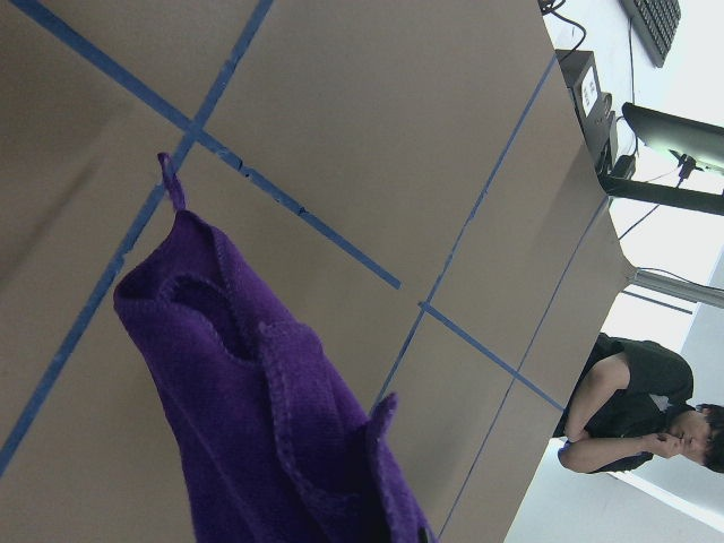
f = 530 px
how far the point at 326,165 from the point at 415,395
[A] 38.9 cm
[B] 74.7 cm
A
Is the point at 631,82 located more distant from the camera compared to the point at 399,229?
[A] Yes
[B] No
A
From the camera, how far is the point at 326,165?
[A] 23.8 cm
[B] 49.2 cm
B
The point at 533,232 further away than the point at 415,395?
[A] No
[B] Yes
B
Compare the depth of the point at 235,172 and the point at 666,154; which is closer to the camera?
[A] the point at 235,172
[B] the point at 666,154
A
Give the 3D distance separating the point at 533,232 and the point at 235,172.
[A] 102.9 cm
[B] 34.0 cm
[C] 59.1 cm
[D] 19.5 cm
C
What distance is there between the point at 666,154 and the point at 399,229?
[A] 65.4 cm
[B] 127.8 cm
A
